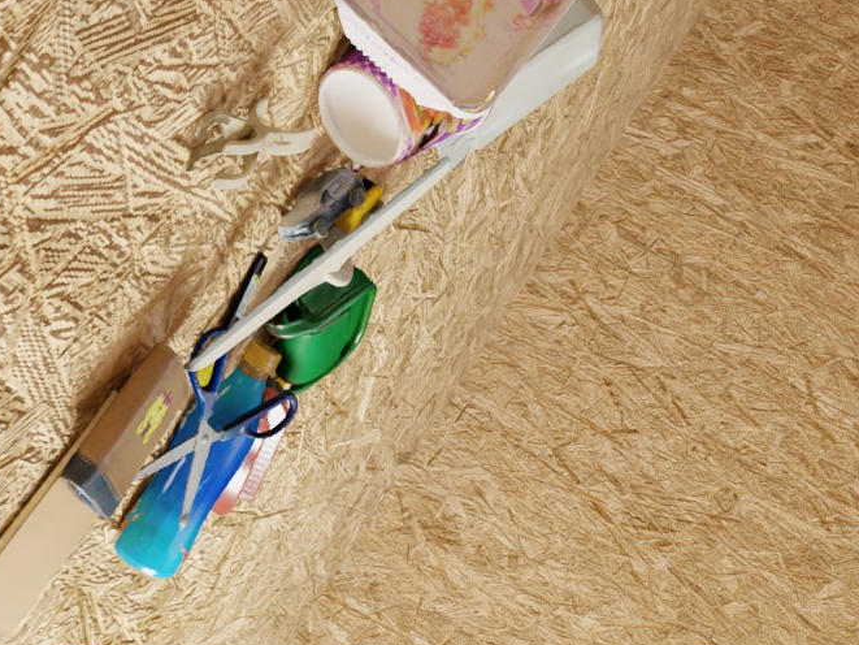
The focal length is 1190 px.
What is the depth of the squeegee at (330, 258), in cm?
97.8
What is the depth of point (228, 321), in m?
0.97
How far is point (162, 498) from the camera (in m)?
1.00
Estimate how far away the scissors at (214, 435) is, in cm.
97.3
